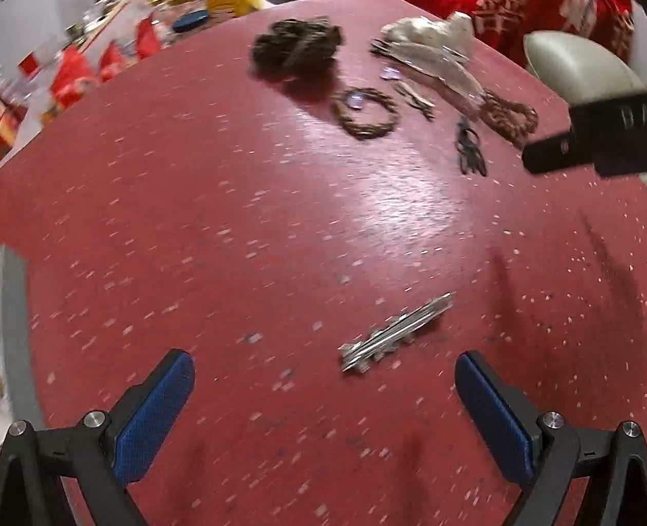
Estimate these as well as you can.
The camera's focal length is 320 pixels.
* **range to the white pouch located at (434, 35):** 9.5 inches.
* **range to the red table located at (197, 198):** 8.2 inches.
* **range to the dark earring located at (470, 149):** 8.4 inches.
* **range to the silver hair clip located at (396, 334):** 6.2 inches.
